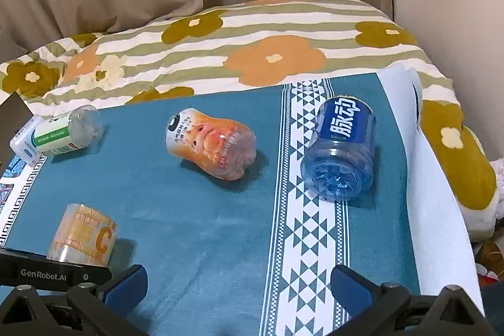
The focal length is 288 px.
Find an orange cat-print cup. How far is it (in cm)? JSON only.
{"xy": [211, 144], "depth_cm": 26.4}
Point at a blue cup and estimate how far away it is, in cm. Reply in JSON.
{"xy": [342, 147], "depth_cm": 22.2}
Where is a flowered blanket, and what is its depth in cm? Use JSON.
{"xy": [271, 40], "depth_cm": 80.5}
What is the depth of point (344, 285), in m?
0.119
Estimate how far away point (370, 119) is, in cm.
24.5
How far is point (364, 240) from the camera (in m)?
0.236
